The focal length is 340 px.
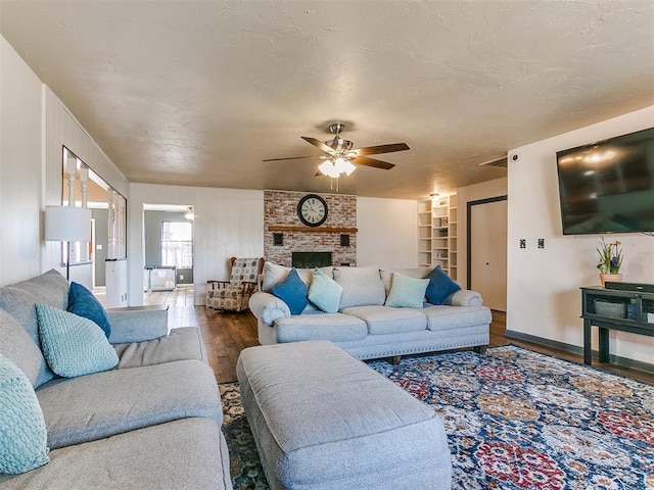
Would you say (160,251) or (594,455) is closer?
(594,455)

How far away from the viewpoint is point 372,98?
2742 millimetres

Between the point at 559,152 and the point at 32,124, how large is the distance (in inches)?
182

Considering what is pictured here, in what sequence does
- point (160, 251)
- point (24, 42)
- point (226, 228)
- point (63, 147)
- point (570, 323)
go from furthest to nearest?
point (160, 251) → point (226, 228) → point (570, 323) → point (63, 147) → point (24, 42)

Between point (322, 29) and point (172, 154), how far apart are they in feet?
10.6

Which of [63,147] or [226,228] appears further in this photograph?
[226,228]

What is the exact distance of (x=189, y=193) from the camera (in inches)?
264

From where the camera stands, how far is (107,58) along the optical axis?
7.13 ft

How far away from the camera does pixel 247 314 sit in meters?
5.78

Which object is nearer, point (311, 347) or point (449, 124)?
point (311, 347)

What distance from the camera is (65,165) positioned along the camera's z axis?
3.04 metres

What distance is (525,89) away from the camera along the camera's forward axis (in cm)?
259

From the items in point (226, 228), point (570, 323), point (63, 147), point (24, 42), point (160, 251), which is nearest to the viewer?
point (24, 42)

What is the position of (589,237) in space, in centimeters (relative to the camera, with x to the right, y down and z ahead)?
(268, -8, 345)

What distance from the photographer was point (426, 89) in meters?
2.58

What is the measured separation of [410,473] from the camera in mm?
1338

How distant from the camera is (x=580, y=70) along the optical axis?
233cm

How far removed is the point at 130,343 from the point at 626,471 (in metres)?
2.89

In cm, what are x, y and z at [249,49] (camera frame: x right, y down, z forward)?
(-47, -120, 208)

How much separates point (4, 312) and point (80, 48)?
5.41 feet

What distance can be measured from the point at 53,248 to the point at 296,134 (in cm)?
242

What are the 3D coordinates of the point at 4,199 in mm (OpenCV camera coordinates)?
(-1912, -270, 2002)

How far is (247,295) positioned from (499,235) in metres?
4.58
